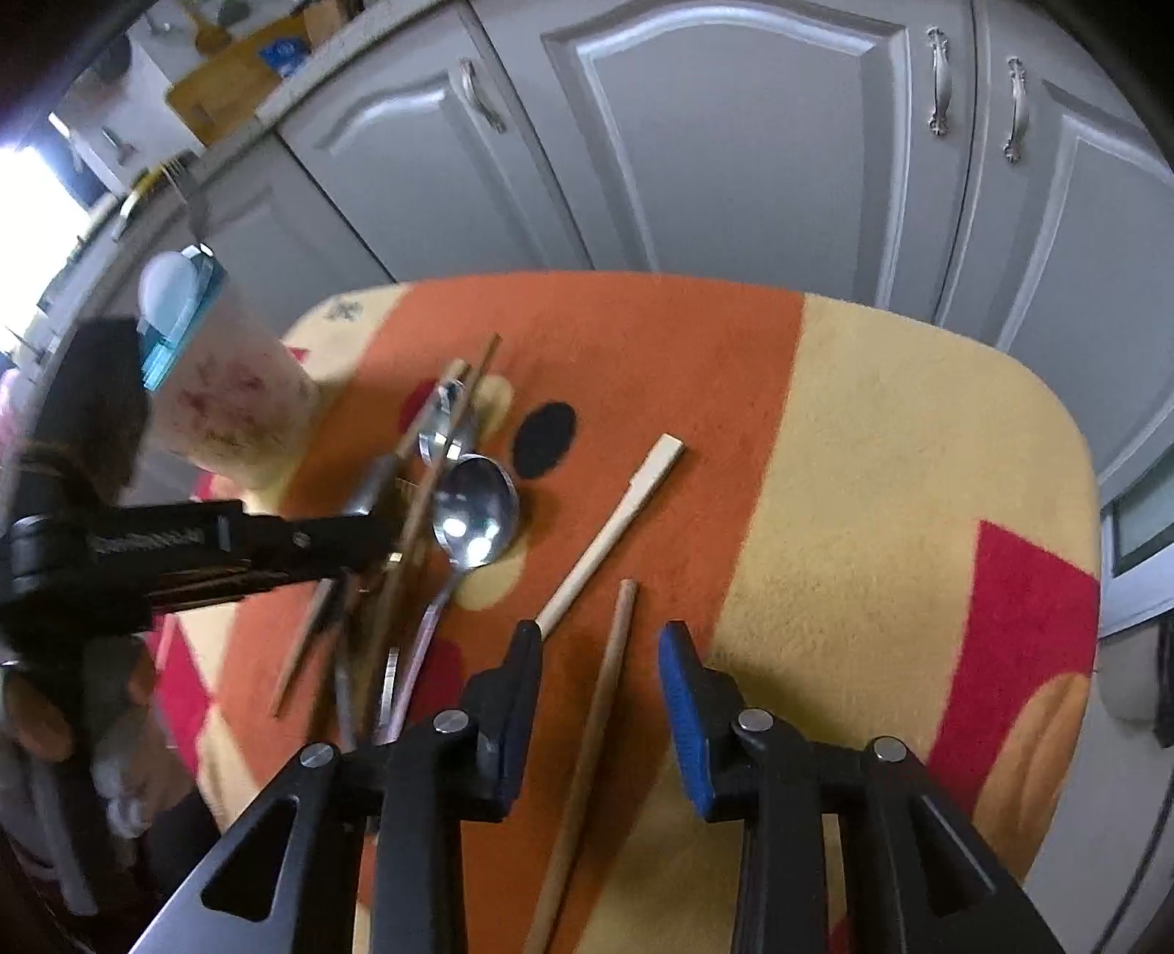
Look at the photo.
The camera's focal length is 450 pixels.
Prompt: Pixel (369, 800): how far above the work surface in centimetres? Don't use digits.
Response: nine centimetres

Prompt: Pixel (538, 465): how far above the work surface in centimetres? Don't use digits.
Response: zero centimetres

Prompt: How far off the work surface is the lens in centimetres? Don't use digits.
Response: fourteen centimetres

